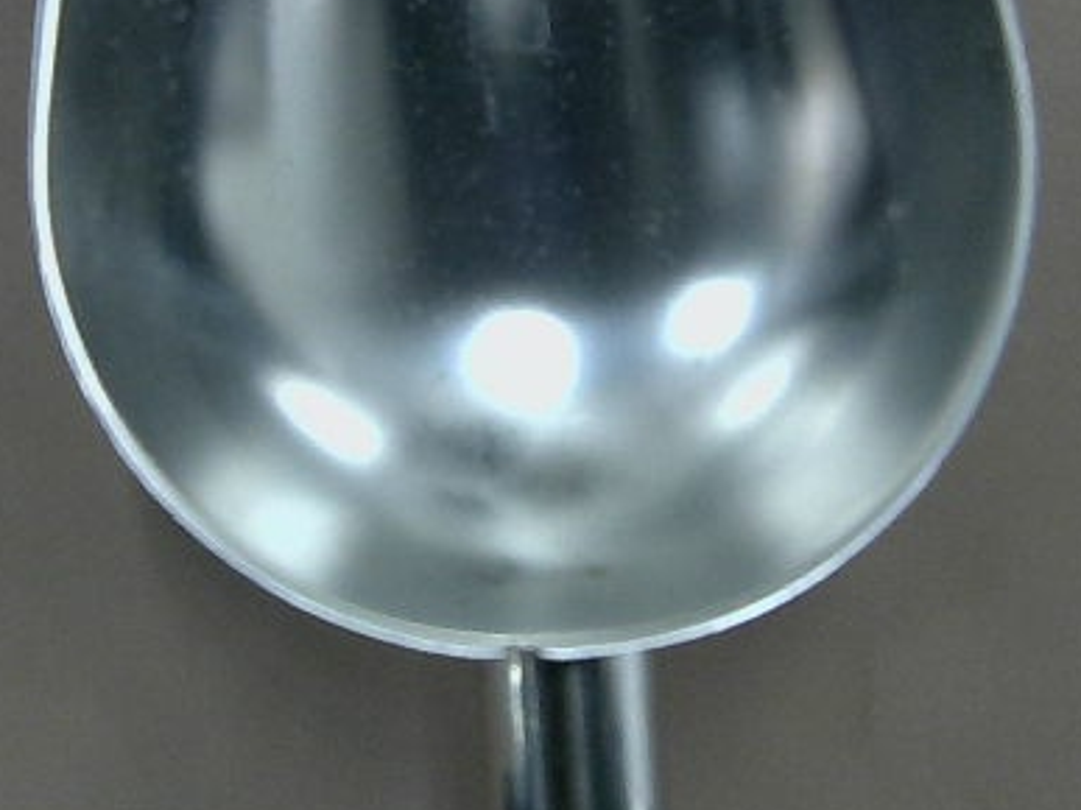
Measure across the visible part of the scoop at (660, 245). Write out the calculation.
Physical size ≈ 11.8 cm
Endpoints: (40, 245), (1023, 245)
Size in pixels = 1023 - 40 = 983 px
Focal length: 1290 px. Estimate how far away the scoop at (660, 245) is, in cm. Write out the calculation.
Depth = focal length * physical size / size in pixels = 1290 * 11.8 / 983 = 15.5 cm
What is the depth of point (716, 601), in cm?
14.9
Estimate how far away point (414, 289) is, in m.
0.16
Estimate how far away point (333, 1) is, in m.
0.15
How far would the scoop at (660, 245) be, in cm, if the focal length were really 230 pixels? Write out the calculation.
Depth = focal length * physical size / size in pixels = 230 * 11.8 / 983 = 2.8 cm
